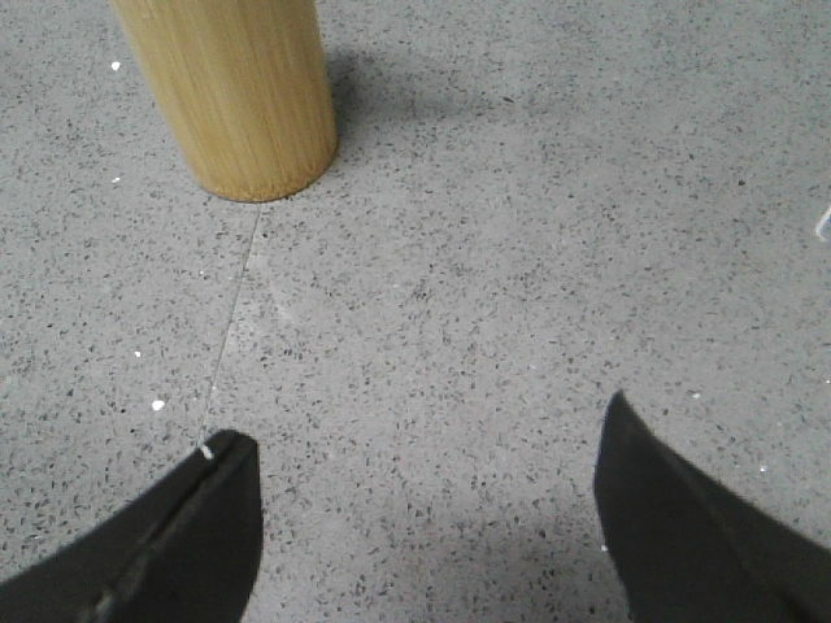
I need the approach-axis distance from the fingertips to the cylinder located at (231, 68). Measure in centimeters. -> 17.2 cm
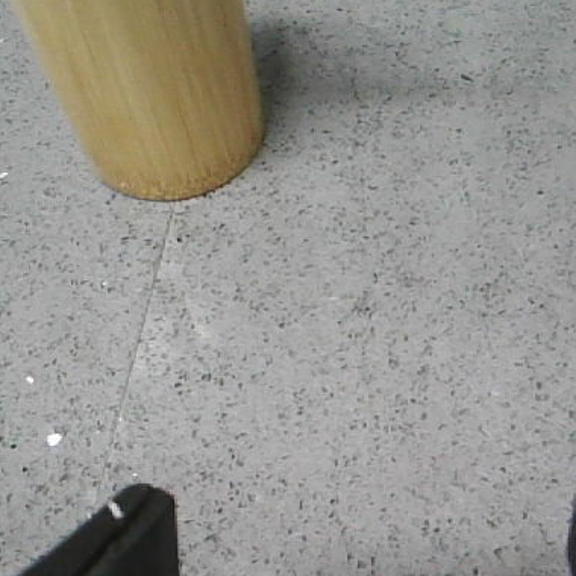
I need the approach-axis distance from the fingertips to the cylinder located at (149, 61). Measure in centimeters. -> 17.6 cm
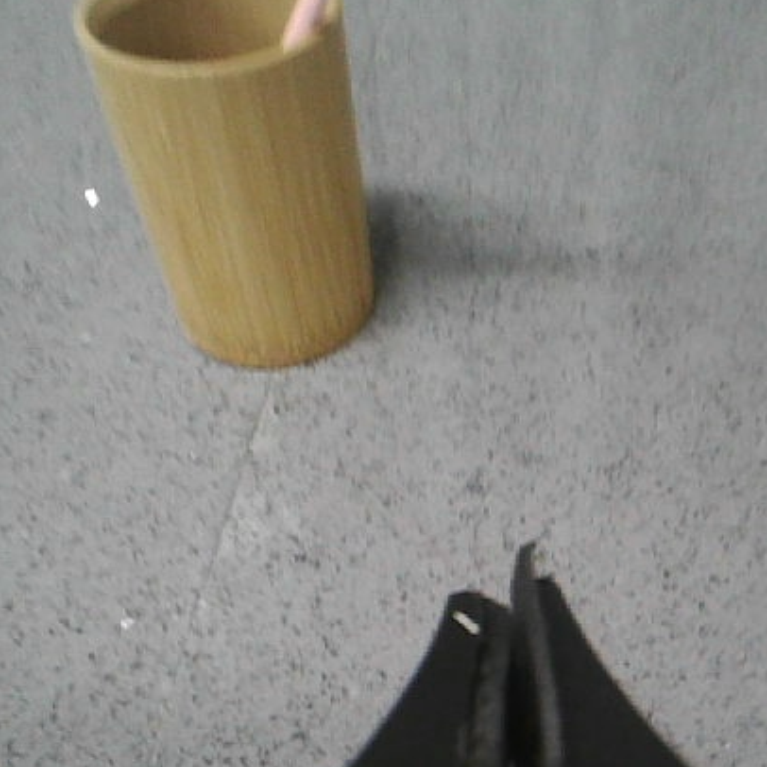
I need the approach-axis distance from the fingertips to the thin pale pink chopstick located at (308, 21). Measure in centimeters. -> 20.4 cm
